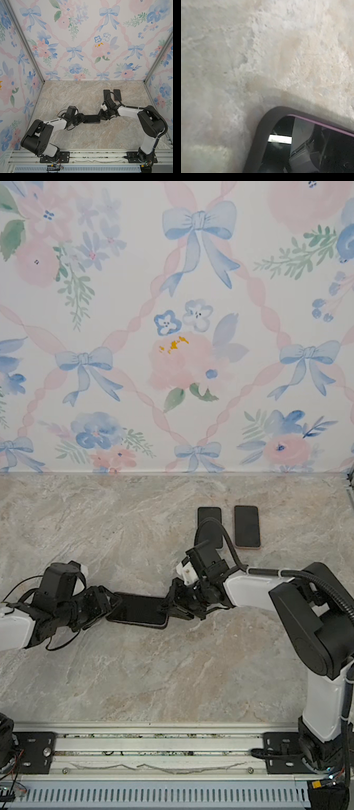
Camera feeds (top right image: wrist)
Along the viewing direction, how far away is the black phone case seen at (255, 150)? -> Its depth is about 104 millimetres.
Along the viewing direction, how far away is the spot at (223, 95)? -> Its depth is about 95 millimetres.
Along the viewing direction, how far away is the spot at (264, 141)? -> Its depth is about 103 millimetres.
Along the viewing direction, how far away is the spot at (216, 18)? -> Its depth is about 90 millimetres.
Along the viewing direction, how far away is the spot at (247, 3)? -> Its depth is about 97 millimetres.
